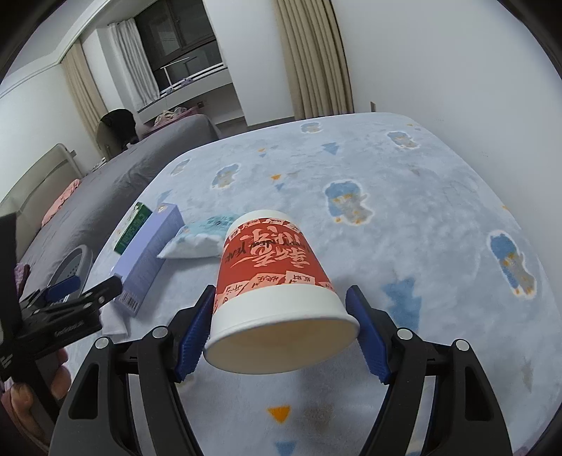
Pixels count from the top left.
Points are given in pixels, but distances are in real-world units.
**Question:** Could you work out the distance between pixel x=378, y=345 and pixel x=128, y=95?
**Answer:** About 3.227 m, straight-line.

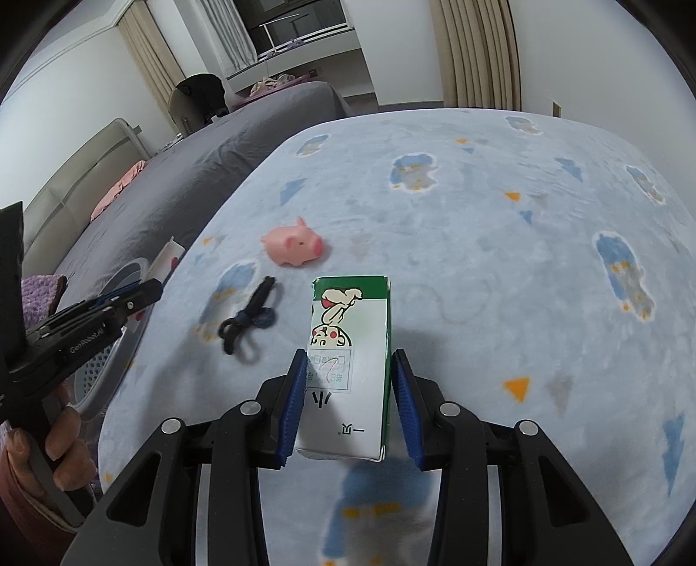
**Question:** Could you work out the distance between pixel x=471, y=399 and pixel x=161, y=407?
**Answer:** About 0.232 m, straight-line.

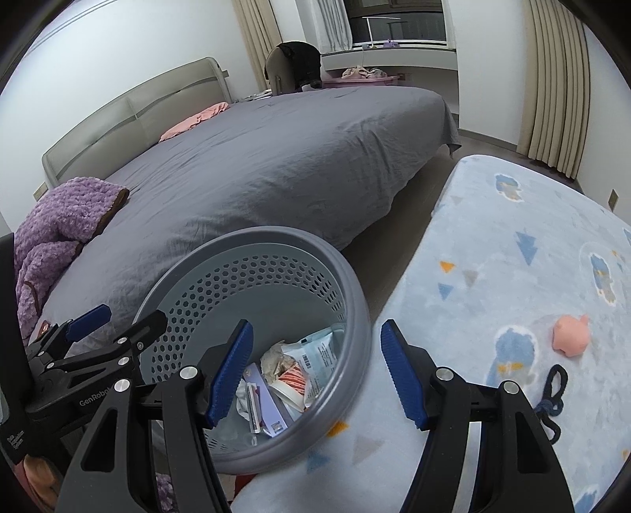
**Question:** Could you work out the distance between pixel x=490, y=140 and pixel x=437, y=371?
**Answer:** About 2.116 m, straight-line.

